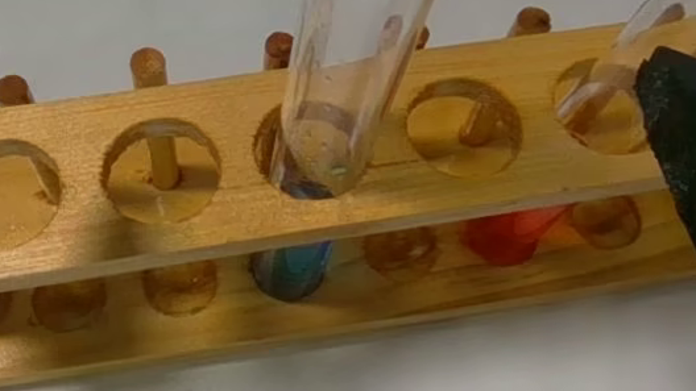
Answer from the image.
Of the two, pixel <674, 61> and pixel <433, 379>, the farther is pixel <433, 379>.
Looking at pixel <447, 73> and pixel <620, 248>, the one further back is pixel <620, 248>.
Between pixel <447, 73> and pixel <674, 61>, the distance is 5cm.
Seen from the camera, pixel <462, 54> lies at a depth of 17cm.
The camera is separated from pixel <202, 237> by 15cm.
